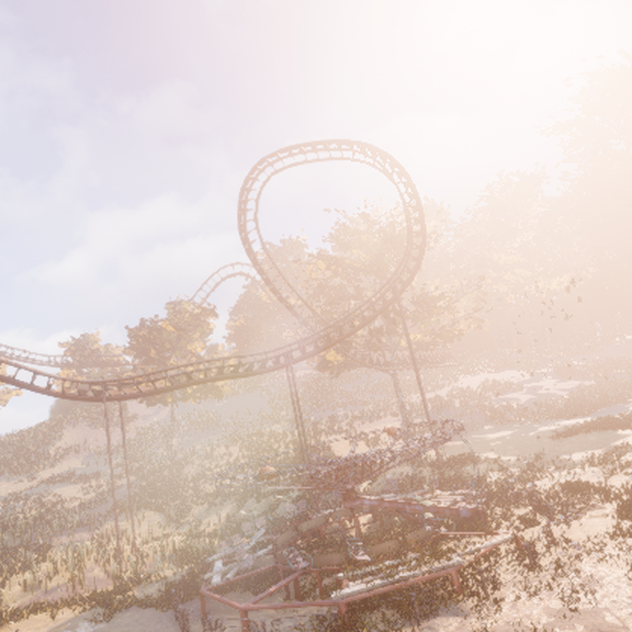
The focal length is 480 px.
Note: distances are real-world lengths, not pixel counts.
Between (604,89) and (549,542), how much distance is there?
70059mm

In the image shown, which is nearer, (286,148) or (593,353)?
(286,148)

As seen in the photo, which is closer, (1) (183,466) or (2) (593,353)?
(1) (183,466)

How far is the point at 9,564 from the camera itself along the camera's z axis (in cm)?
3048

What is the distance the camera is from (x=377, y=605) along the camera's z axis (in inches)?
550

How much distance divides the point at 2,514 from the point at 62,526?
1085cm

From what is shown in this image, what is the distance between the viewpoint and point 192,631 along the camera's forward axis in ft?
52.8

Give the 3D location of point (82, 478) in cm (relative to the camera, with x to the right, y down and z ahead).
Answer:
(-2232, 1541, 4827)

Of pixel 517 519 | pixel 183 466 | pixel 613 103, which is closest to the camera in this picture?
pixel 517 519

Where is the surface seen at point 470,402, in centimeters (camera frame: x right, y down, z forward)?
(1650, 904, 5142)

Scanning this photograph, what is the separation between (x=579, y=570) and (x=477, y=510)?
6236 mm

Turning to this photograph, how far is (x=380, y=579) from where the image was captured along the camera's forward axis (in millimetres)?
13862

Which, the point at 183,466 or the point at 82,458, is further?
the point at 82,458

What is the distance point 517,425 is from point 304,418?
25282 millimetres

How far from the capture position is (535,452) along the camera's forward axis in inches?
1119

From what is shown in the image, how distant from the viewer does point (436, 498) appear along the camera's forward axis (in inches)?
881

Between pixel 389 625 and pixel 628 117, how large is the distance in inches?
2906

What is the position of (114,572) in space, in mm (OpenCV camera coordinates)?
(-9385, 11888, 23761)

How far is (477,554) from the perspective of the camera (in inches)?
553

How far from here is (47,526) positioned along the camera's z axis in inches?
1307

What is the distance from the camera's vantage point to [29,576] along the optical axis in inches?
1055

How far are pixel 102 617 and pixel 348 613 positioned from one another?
11.0 m

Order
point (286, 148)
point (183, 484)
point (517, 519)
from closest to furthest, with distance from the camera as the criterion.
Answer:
point (517, 519) → point (286, 148) → point (183, 484)
